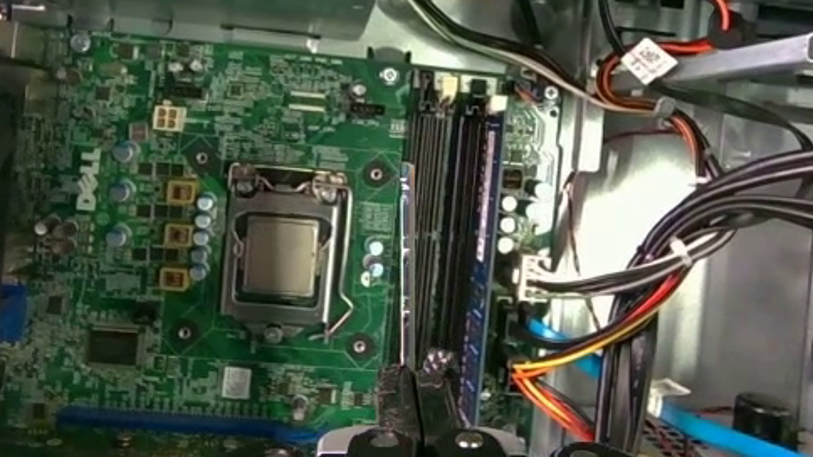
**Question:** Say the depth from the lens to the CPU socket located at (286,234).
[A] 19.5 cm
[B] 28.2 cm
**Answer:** [B] 28.2 cm

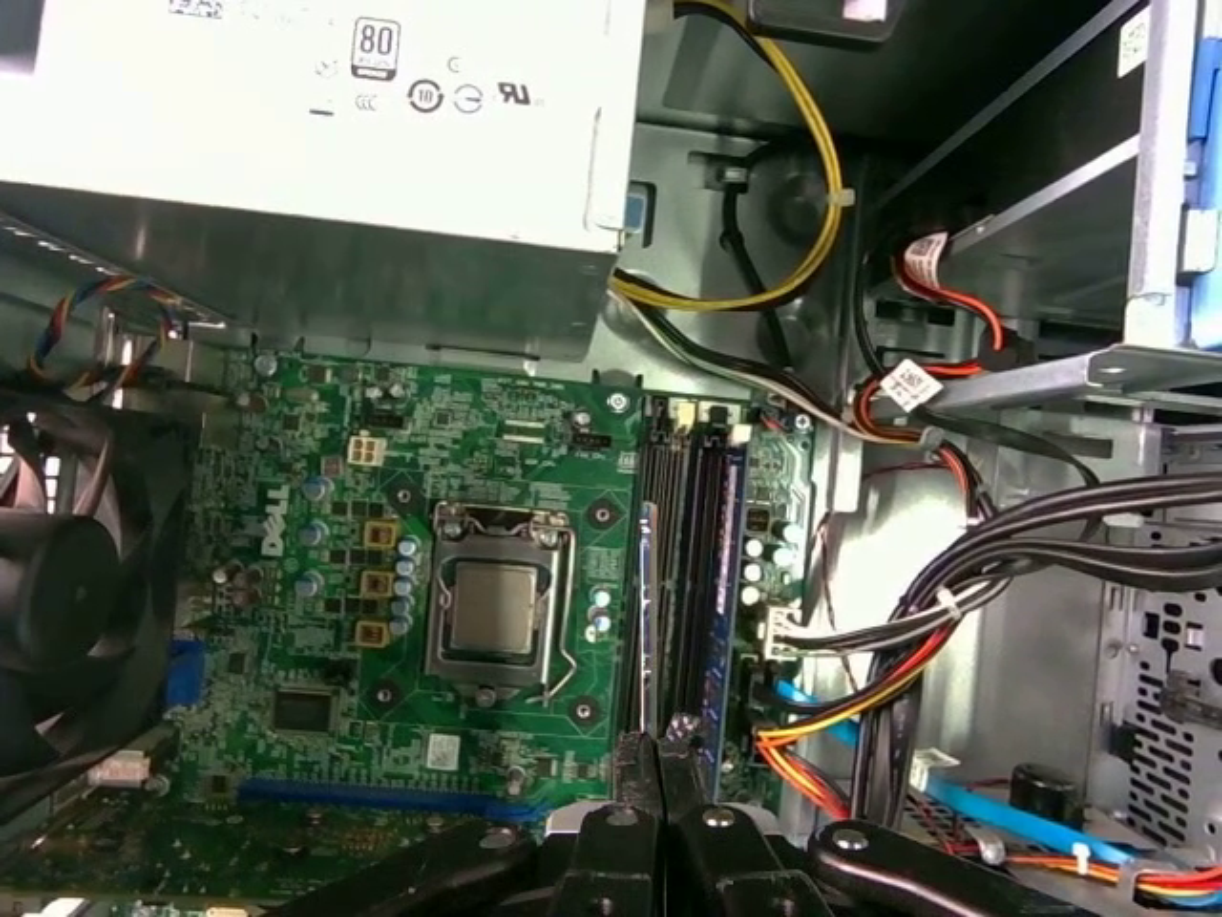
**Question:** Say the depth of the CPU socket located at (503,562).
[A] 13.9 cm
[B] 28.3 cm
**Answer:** [B] 28.3 cm

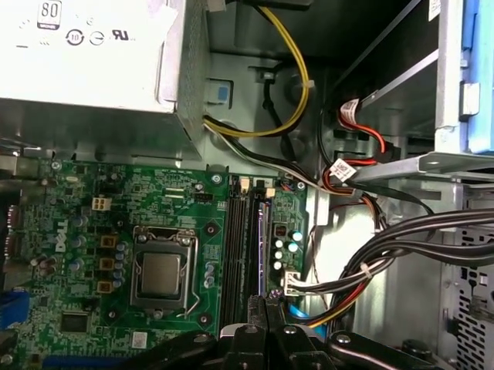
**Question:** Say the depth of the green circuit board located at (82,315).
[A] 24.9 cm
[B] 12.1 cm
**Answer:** [A] 24.9 cm

